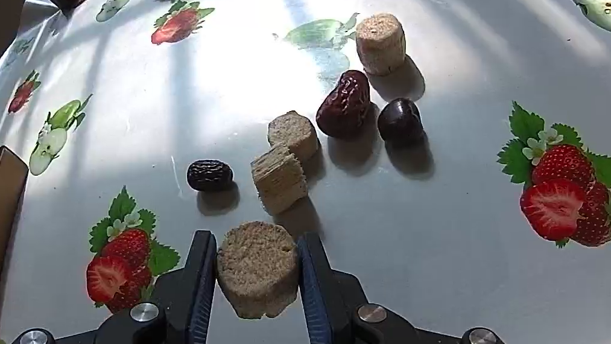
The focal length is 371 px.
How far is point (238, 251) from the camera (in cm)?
11.3
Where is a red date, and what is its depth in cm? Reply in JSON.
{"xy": [344, 103], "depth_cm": 19.9}
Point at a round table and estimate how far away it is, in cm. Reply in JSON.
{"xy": [470, 42], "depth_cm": 21.7}
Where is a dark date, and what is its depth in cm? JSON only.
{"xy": [208, 175], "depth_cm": 21.7}
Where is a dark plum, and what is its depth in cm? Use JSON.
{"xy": [400, 121], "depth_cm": 18.4}
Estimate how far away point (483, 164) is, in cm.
16.9
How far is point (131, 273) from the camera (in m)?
0.215
